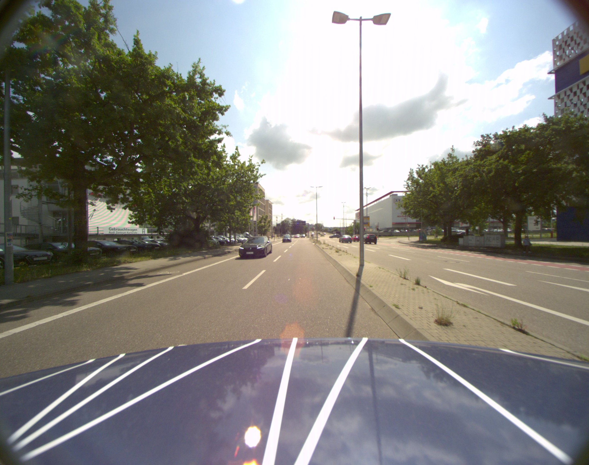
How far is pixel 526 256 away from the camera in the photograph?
54.8 ft

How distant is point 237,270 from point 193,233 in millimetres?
14240

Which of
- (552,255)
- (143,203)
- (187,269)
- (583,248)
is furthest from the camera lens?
(583,248)

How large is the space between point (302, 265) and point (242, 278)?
361 centimetres

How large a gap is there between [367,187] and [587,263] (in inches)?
1825

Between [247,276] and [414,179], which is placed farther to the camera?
[414,179]

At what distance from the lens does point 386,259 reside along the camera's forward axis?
13.0 metres

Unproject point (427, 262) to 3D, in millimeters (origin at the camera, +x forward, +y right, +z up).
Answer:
(12057, 7689, -1598)

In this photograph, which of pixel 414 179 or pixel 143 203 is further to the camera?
pixel 414 179

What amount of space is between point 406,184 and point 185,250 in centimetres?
3343

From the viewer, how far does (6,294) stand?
597cm

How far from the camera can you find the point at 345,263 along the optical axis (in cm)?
978

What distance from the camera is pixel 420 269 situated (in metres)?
9.47

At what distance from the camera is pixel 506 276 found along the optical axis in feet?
27.4

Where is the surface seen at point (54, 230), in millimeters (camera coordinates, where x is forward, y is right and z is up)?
(27955, -32536, 530)

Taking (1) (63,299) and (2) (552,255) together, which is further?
(2) (552,255)

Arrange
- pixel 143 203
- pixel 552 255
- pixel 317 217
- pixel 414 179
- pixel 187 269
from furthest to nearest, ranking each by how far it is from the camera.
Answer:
pixel 317 217, pixel 414 179, pixel 552 255, pixel 143 203, pixel 187 269

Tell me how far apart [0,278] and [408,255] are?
20.6 metres

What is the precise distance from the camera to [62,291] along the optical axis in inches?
250

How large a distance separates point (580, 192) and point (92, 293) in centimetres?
3188

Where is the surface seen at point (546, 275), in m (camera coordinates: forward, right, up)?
(8.74, 10.61, -1.71)

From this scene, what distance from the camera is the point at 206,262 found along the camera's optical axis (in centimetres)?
1318

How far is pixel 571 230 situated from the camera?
1107 inches
